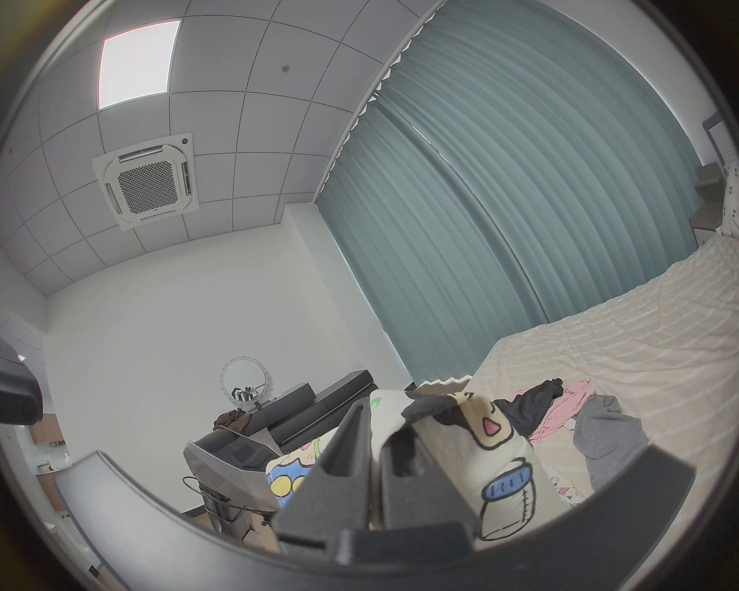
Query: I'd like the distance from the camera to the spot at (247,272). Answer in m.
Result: 2.248
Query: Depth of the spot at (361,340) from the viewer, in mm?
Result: 2253
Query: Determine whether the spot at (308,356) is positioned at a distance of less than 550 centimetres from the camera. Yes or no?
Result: Yes
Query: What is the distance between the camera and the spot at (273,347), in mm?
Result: 2062
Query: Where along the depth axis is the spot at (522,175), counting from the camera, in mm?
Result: 965
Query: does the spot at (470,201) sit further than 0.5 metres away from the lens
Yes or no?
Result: Yes
